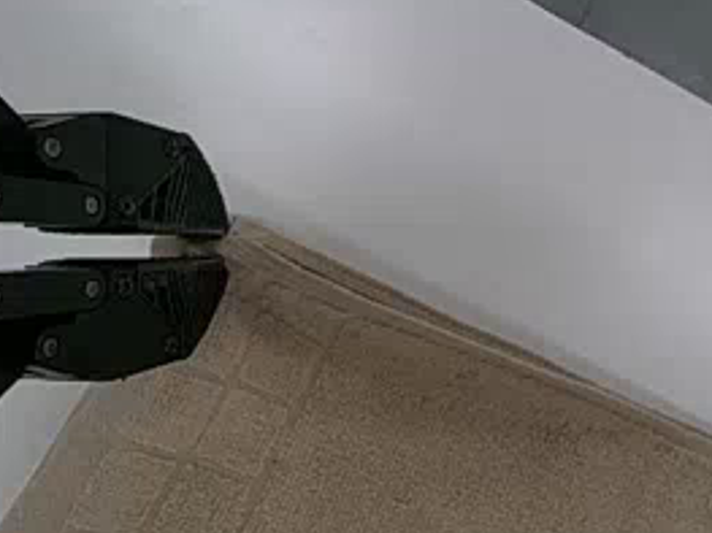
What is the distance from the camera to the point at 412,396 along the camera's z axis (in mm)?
249

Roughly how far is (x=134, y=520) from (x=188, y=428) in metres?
0.036

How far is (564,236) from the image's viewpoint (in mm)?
277

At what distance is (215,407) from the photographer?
0.792 feet

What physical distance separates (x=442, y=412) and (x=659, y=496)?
10.4 cm

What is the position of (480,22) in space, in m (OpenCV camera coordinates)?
(0.067, -0.131, 0.306)

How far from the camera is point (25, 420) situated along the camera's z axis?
232 mm

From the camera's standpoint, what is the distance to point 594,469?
248 millimetres

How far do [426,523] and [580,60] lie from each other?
0.812 ft

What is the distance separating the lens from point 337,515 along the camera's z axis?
237 mm

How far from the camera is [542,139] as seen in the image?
29.1 cm

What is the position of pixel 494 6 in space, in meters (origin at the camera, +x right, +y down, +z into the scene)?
(0.076, -0.143, 0.310)

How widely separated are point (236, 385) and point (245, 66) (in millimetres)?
148

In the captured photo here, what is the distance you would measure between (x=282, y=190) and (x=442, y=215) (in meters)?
0.074

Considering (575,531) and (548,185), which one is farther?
(548,185)

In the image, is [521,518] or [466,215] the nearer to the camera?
[521,518]

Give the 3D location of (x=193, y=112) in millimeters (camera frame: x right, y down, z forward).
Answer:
(-72, -70, 272)

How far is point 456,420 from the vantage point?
0.249 metres

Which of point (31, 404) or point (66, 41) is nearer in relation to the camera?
point (31, 404)

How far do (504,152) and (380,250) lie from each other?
0.083m

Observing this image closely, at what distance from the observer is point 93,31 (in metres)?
0.277
